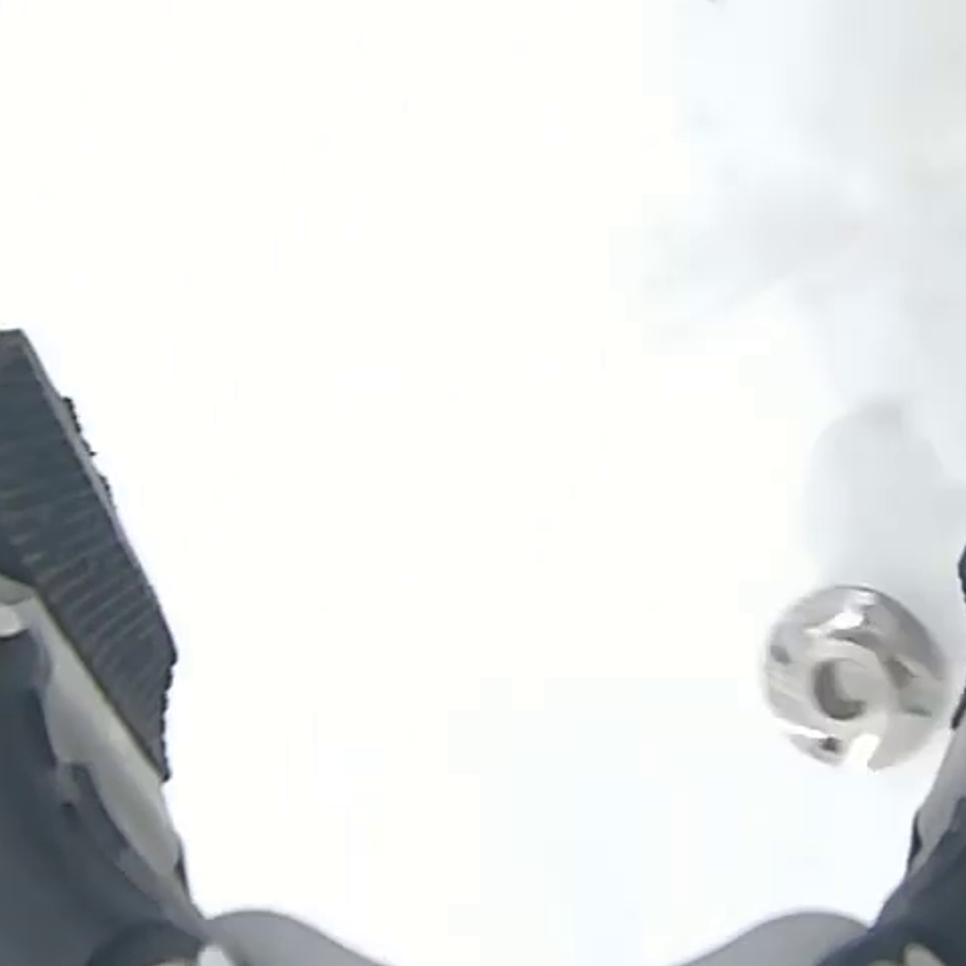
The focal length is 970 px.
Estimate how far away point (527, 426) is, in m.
0.36
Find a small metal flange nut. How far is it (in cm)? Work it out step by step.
Position in the image: (848, 680)
Opposite edges: (787, 610), (922, 746)
Size in the image = √((922 − 787)² + (746 − 610)²) = 192 px
Real size ≈ 5.6 cm
Distance = focal length × real size / size in the image = 970 × 5.6 / 192 = 28.3 cm
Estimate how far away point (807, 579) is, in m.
0.32
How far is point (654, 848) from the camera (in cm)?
33.0
